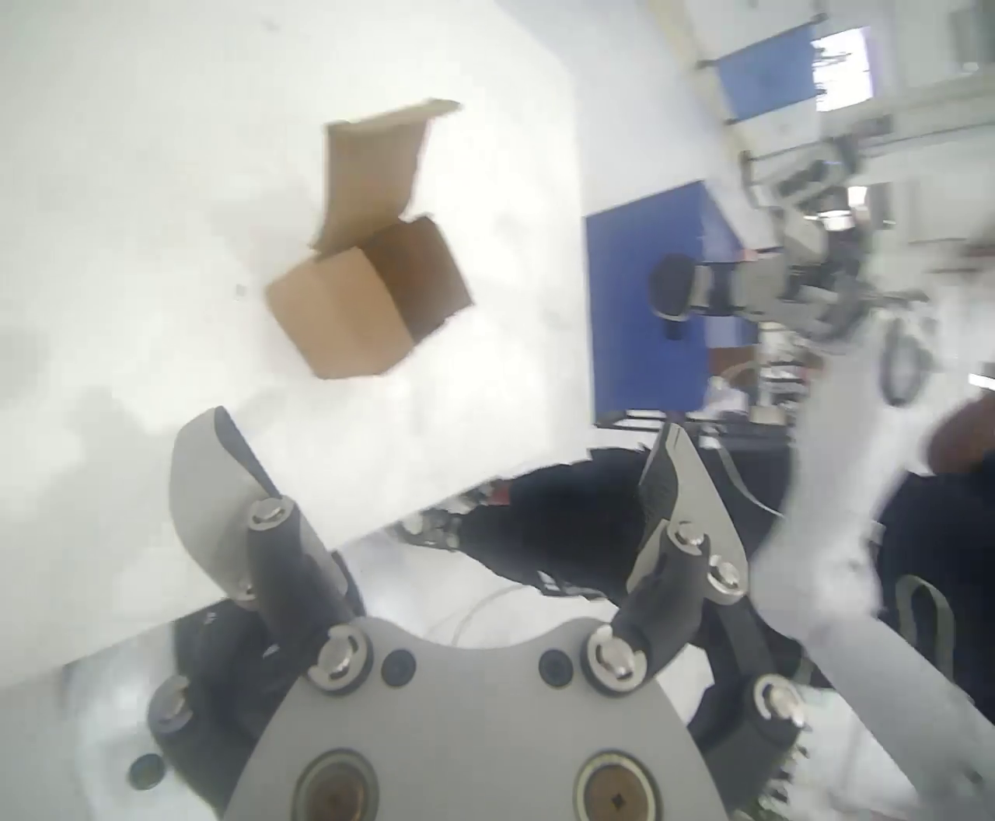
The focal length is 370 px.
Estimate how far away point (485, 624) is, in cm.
150.9
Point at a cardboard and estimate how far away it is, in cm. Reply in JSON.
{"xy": [378, 317], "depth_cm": 22.9}
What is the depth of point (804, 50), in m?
3.065
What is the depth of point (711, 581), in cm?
7.7
